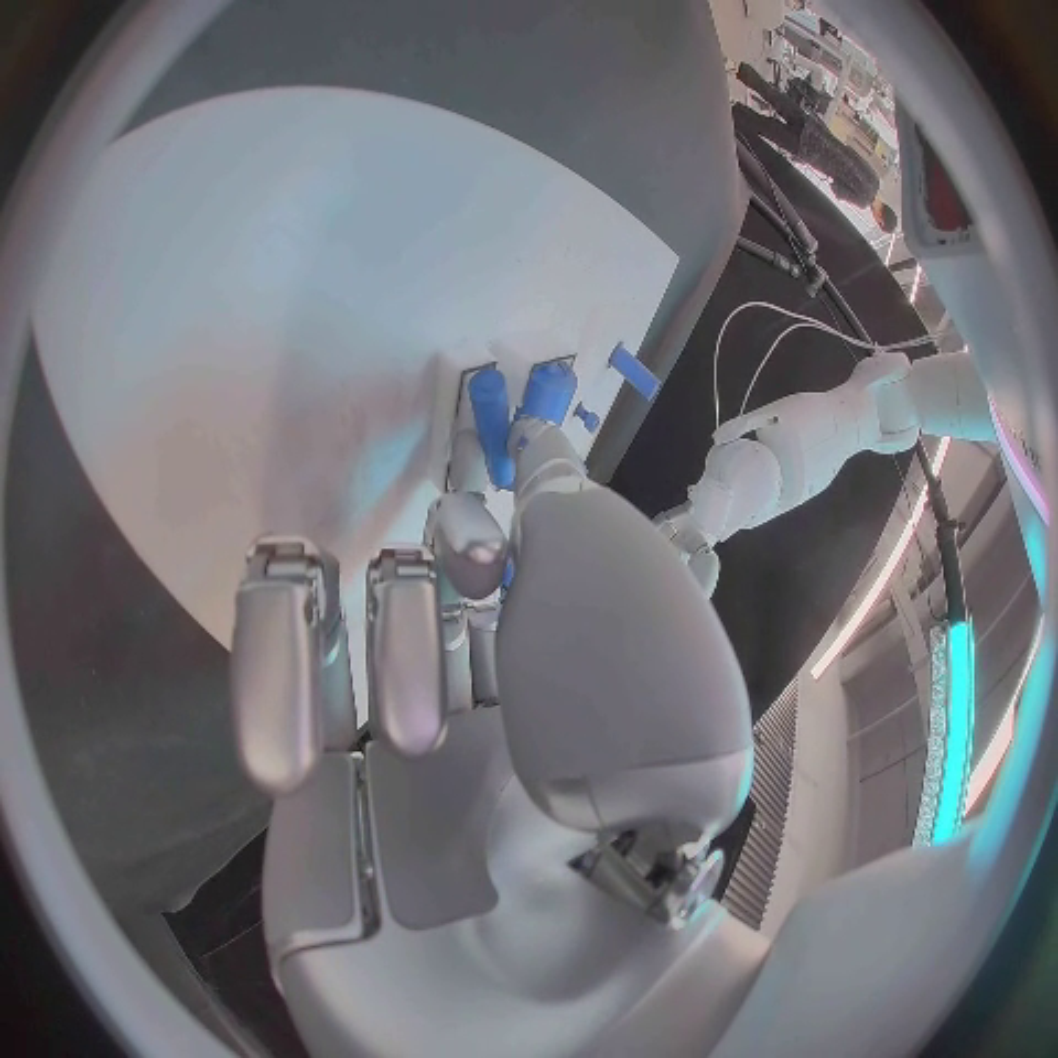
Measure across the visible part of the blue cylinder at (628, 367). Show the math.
Actual size ≈ 4.4 cm
Edges: (613, 352), (655, 394)
Size in pixels = √((655 - 613)² + (394 - 352)²) = 59 px
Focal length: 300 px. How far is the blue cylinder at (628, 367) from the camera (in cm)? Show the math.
Depth = focal length · actual size / size in pixels = 300 · 4.4 / 59 = 22.4 cm
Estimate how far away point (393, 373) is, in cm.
9.5
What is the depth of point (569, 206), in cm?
10.2
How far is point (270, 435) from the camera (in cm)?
6.8
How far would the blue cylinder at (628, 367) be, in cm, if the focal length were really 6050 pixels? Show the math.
Depth = focal length · actual size / size in pixels = 6050 · 4.4 / 59 = 451.2 cm
